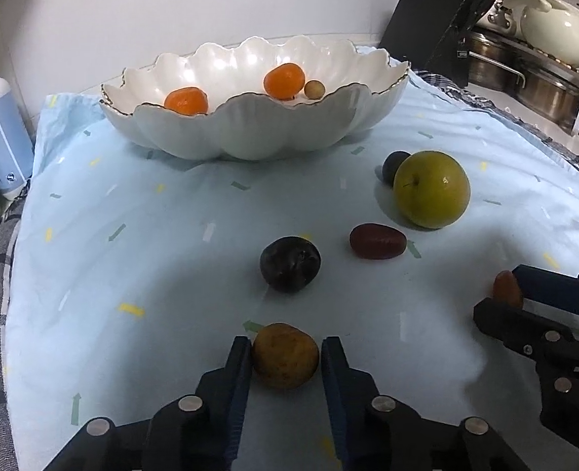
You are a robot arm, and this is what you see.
Q1. Kindly provide the distance between the dark plum @ column 290, row 262 and the dark red oval fruit @ column 377, row 241.
A1. approx. 51 millimetres

Q2. How far does the black knife block @ column 442, row 43 lie from the point of view of this shot?
A2. approx. 399 millimetres

Q3. How much more distant from the viewpoint is the light blue cloth @ column 168, row 246 than the round brownish-orange fruit @ column 285, row 361?
A3. approx. 64 millimetres

Q4. Distance from the light blue cloth @ column 168, row 246 to the round brownish-orange fruit @ column 285, row 361?
A4. approx. 101 millimetres

